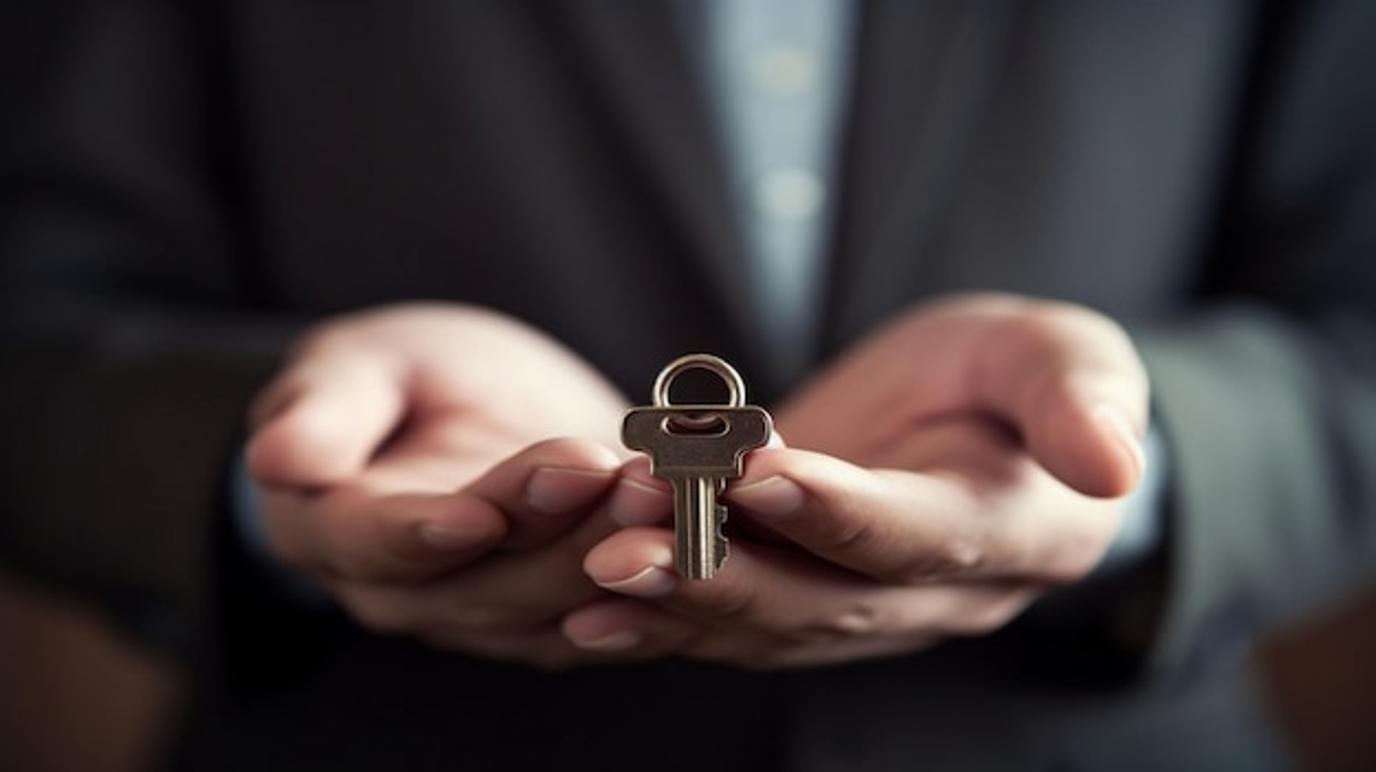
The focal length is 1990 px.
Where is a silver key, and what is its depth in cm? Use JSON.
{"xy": [697, 456], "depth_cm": 50.3}
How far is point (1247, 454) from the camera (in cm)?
71.8
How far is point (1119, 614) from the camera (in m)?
0.710
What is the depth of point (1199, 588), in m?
0.689
